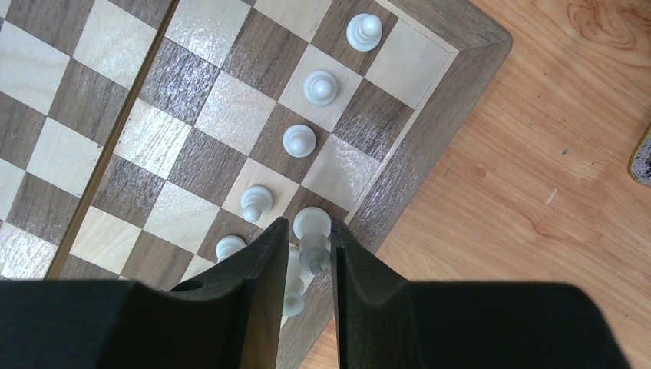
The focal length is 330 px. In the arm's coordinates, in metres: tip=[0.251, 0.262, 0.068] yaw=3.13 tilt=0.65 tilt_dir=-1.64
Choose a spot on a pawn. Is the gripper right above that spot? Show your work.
Pawn: pixel (365, 26)
Spot straight below the gripper: (309, 211)
Gap right in the image ~ 0.025 m
Gap up in the image ~ 0.086 m
Image right, in the arm's axes = (cos(yaw), sin(yaw)) = (cos(3.13), sin(3.13)) = (-1.000, 0.012)
Image up, in the arm's axes = (-sin(yaw), cos(yaw)) = (-0.012, -1.000)
Move = gap right * image right + gap up * image up = 0.025 * (-1.000, 0.012) + 0.086 * (-0.012, -1.000) = (-0.026, -0.086) m
Target = tip + move = (0.251, 0.262) + (-0.026, -0.086) = (0.225, 0.176) m
Distance to move = sqrt((-0.026)**2 + (-0.086)**2) = 0.090 m
Lined up (within 0.02 m)? 0.090 >= 0.02, so no
